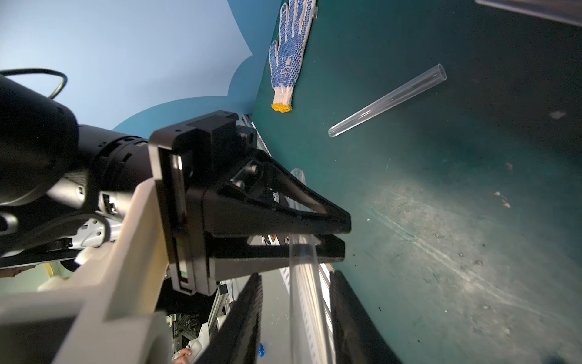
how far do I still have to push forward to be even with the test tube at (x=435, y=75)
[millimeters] 150 mm.
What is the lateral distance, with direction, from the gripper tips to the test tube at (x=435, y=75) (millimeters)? 135 mm to the right.
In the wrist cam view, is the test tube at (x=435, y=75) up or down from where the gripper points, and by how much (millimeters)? 76 mm up.
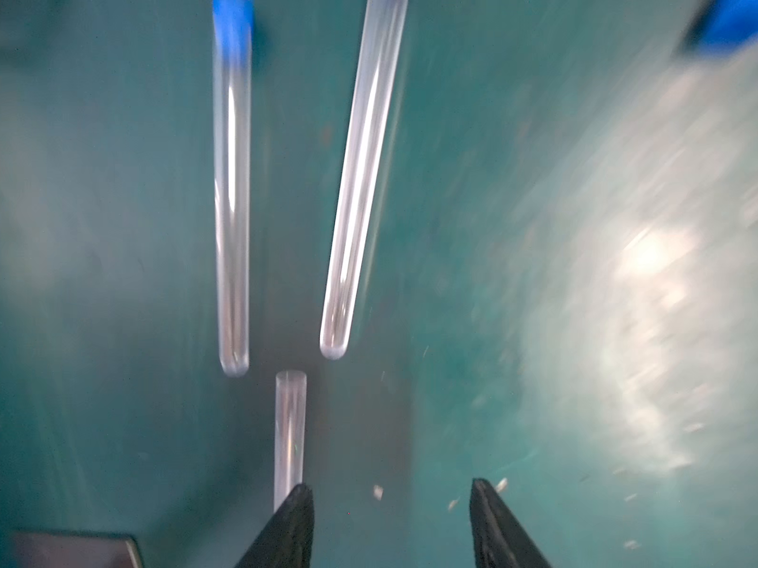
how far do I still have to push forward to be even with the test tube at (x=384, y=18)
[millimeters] 98 mm.
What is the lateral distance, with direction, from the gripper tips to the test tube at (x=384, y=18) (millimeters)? 2 mm to the left.
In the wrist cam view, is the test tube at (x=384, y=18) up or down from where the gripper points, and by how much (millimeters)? 127 mm up.
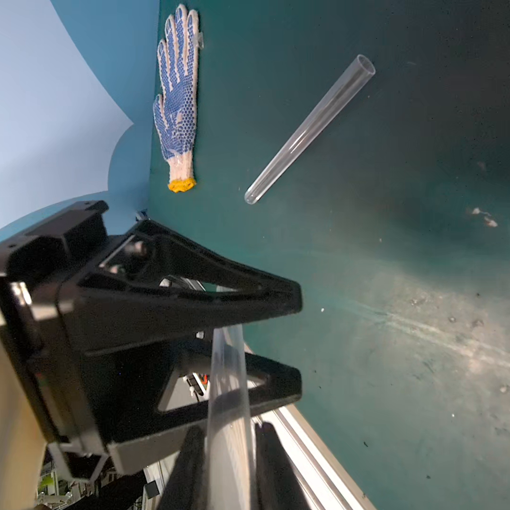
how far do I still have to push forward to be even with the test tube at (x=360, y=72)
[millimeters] 177 mm.
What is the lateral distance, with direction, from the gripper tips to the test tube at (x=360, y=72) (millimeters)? 87 mm to the right.
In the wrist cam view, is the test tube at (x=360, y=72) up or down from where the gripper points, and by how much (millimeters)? 100 mm up.
